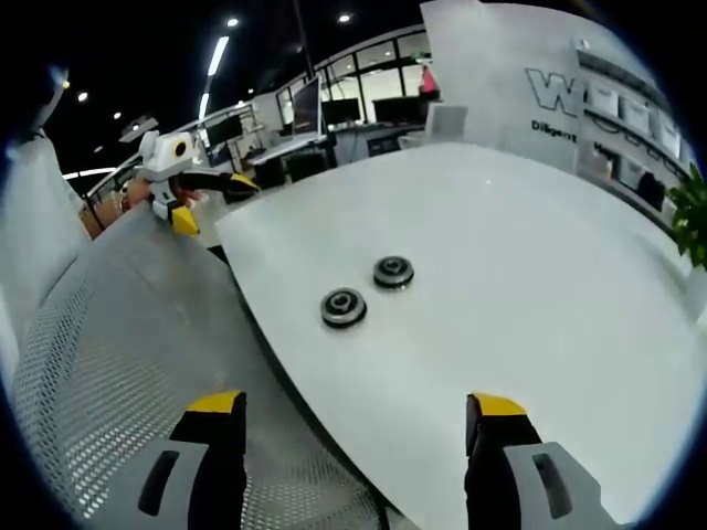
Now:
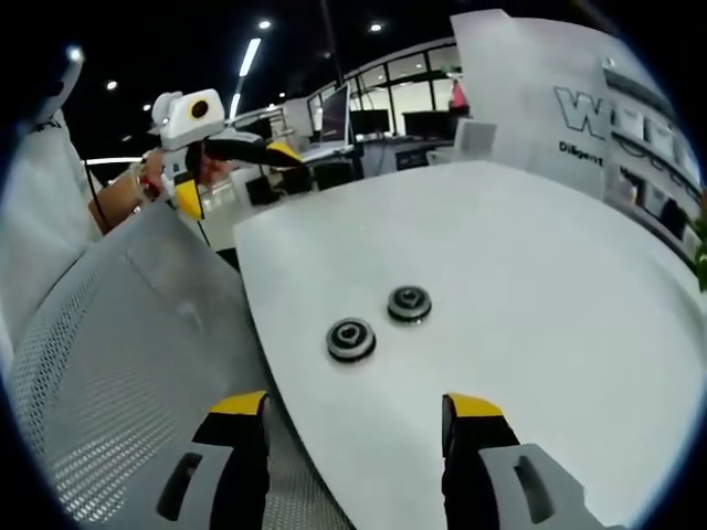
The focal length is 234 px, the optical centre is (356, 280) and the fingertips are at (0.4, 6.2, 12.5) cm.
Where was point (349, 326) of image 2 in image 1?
[341, 295]
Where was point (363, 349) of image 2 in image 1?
[355, 315]
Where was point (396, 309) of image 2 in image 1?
[381, 277]
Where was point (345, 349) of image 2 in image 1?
[338, 315]
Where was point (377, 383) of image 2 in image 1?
[371, 349]
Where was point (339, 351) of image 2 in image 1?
[333, 318]
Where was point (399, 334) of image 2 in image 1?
[385, 299]
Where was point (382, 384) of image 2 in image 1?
[376, 351]
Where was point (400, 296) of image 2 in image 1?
[384, 265]
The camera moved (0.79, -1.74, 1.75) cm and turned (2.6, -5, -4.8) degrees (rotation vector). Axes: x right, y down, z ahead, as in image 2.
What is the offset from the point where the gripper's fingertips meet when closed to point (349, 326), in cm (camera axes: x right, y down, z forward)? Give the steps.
In image 1: (341, 295)
Lens distortion: small
With the camera's turn undone = (341, 295) rotated by (-2.6, 5, 4.8) degrees = (360, 305)
Shift in y = 305 - 326 = -21 px
Pixels from centre = 305 - 280 = 25 px
Depth = (focal length * move down - pixels from centre * move ahead) / shift = (234 * (-1.74) - 25 * 1.75) / (-21) = (-407.16 - 43.75) / (-21) = -450.91 / (-21) = 21.5 cm
Right of the camera = (x - centre x) * depth / focal length = (349 - 356) * 21.5 / 234 = -0.6 cm
Down from the camera = (y - centre y) * depth / focal length = (326 - 280) * 21.5 / 234 = 4.2 cm
Offset = (right, down, depth) - fingertips = (-0.6, 4.2, 21.5) - (0.4, 6.2, 12.5) = (-1.0, -2.0, 9.0) cm
Between the fingers? no
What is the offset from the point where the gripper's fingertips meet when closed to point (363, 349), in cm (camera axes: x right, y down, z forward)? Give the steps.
In image 1: (355, 315)
Lens distortion: too large to triangulate
Estimated depth: about 18.8 cm
Right of the camera: about 0.6 cm
Down from the camera: about 5.8 cm
Offset = (right, down, depth) - fingertips = (0.6, 5.8, 18.8) - (0.4, 6.2, 12.5) = (0.2, -0.4, 6.3) cm
Between the fingers? no
